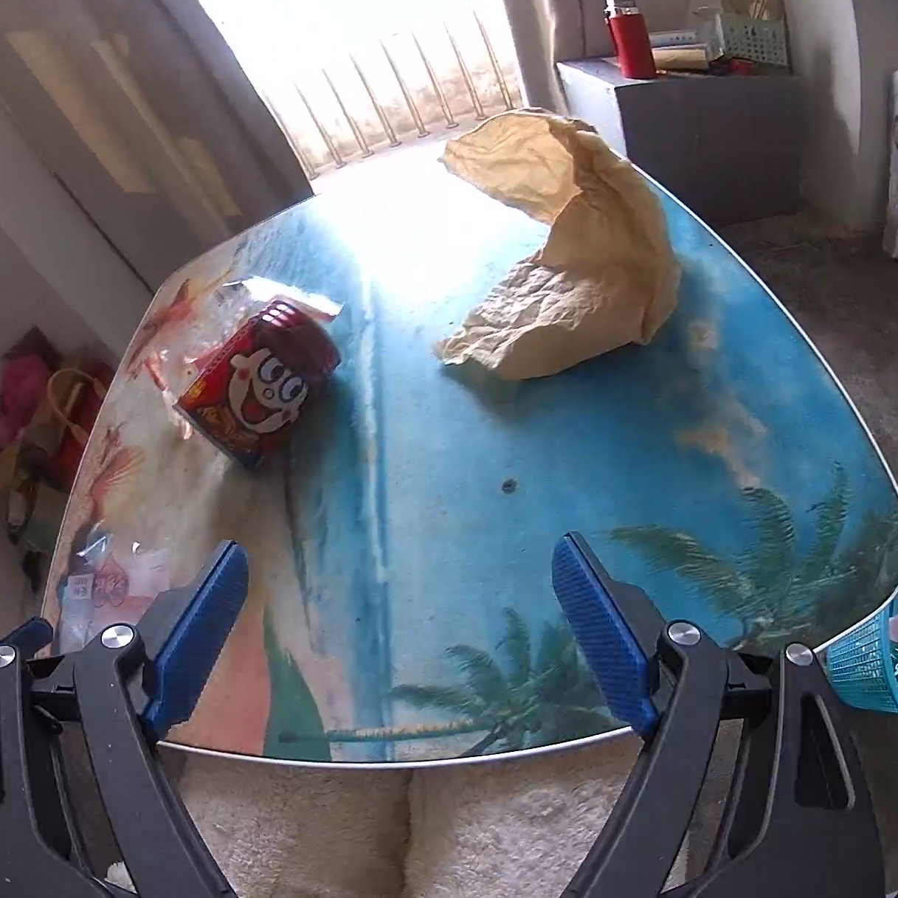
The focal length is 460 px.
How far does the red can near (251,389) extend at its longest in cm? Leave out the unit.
9.3

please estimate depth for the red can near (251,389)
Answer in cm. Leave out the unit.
25.0

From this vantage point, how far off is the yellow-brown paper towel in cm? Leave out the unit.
22.1

